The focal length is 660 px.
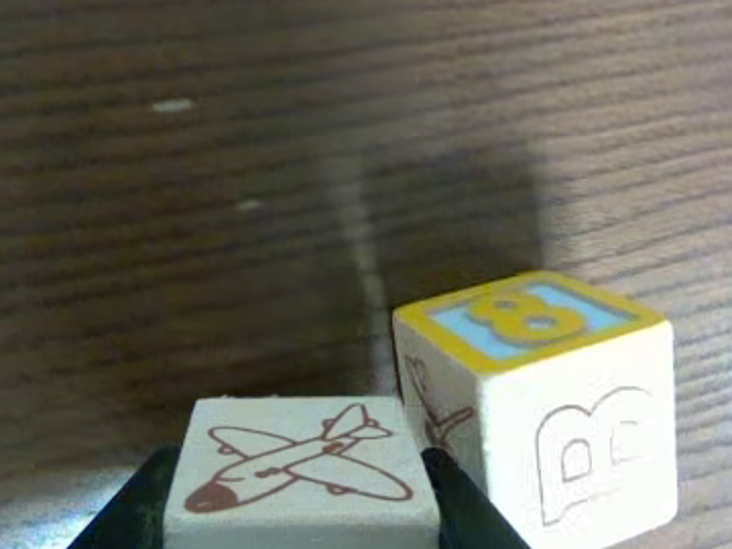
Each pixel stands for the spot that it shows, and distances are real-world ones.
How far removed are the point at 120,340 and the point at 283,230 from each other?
2.9 centimetres

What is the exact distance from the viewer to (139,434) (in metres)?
0.099

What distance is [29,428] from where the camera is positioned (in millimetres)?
93

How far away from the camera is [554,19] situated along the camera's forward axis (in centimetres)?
10.8

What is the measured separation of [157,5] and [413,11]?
3.8cm

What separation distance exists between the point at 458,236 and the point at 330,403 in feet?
0.118

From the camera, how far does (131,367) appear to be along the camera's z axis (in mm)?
97

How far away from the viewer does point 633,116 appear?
0.386 feet

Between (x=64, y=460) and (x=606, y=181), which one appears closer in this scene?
(x=64, y=460)

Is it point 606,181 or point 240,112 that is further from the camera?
point 606,181

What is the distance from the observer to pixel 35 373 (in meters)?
0.092

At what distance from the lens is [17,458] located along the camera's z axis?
0.307 ft

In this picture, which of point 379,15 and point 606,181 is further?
point 606,181

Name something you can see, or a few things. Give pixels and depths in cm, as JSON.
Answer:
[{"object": "cream block", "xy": [295, 460], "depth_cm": 8.1}]

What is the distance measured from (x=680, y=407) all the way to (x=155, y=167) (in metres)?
0.110

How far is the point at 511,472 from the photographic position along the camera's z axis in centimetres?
8.9

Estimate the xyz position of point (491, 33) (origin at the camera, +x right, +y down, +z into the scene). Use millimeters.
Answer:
(19, -38, 105)

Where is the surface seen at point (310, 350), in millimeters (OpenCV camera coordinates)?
(-9, 12, 106)
